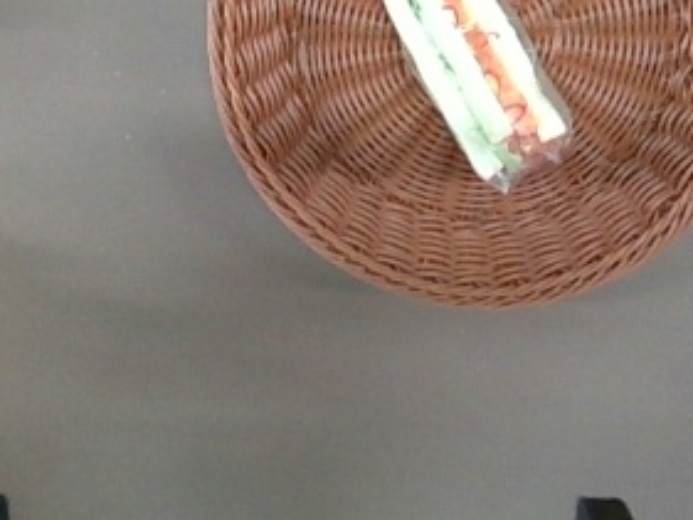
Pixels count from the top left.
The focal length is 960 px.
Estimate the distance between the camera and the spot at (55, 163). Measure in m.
0.591 m
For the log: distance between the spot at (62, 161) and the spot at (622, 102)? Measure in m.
0.336 m
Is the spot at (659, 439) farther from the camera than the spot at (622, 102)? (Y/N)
Y
